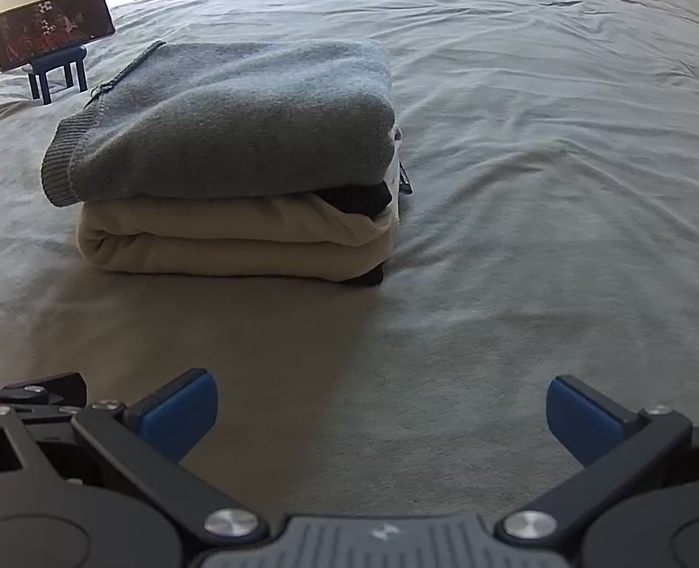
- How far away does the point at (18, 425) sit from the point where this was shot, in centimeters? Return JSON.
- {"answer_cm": 7.5}
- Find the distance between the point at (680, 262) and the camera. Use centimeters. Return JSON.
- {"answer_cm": 28.6}
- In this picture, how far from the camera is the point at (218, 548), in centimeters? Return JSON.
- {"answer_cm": 5.7}
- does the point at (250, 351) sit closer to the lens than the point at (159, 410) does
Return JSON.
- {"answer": false}
